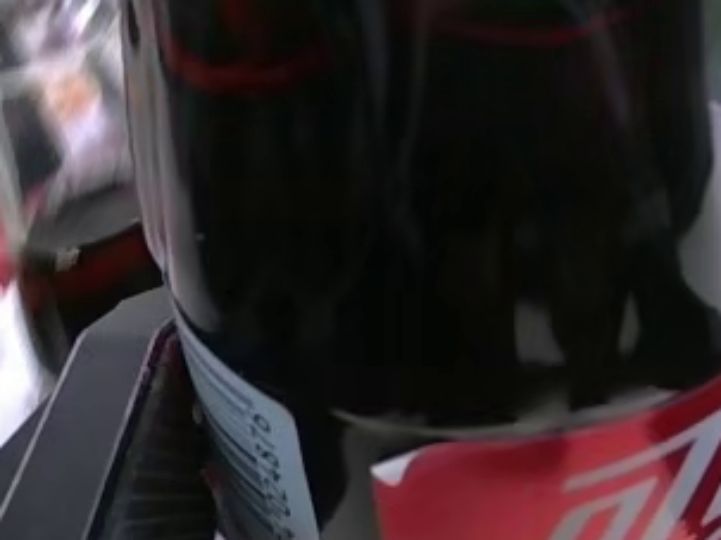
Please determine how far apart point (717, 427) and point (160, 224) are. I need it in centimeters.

About 3.9 cm.

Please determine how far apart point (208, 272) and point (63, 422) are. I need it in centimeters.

About 1.7 cm.

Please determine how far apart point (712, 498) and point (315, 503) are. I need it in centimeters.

About 2.7 cm.

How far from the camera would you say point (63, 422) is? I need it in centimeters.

About 6.7 cm.

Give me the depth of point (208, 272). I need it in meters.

About 0.060 m.

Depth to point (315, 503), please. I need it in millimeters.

About 64 mm.

